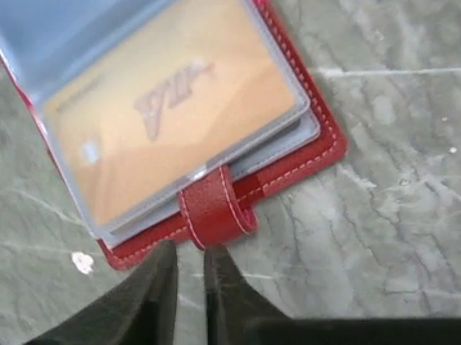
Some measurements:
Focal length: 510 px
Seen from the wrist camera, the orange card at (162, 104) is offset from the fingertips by 14 millimeters to the left.
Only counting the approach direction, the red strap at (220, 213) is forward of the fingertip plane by 21 millimeters.
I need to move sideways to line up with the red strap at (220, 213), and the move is 6 millimeters to the right.
